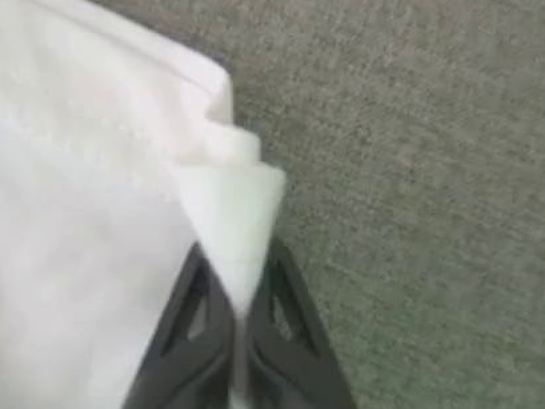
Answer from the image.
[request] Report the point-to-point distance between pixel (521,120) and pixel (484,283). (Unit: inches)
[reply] 1.2 inches.
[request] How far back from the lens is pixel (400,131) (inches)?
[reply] 4.6 inches.
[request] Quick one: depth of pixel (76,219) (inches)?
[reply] 4.2 inches.
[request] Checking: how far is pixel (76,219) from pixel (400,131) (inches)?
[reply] 2.2 inches.
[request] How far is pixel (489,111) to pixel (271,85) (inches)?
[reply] 1.6 inches.
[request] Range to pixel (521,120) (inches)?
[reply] 4.7 inches.
